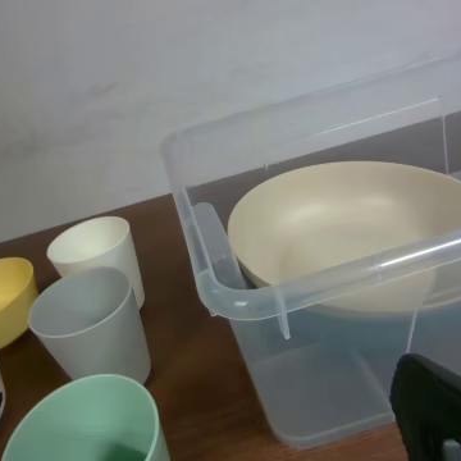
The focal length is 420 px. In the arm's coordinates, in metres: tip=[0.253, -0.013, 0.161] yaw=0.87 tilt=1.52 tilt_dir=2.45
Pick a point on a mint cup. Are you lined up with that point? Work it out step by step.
Mint cup: pixel (88, 423)
Spot straight below the gripper: below the picture
Gap right in the picture ~ -0.091 m
Gap up in the picture ~ 0.084 m
Picture right, in the arm's axes = (cos(yaw), sin(yaw)) = (cos(0.87), sin(0.87)) = (0.645, 0.764)
Picture up, in the arm's axes = (-sin(yaw), cos(yaw)) = (-0.764, 0.645)
Move = gap right * picture right + gap up * picture up = -0.091 * (0.645, 0.764) + 0.084 * (-0.764, 0.645) = (-0.123, -0.015) m
New position = tip + move = (0.253, -0.013) + (-0.123, -0.015) = (0.130, -0.028) m
Length of the move = sqrt((-0.123)**2 + (-0.015)**2) = 0.124 m
Lined up (within 0.02 m)? 0.124 >= 0.02, so no
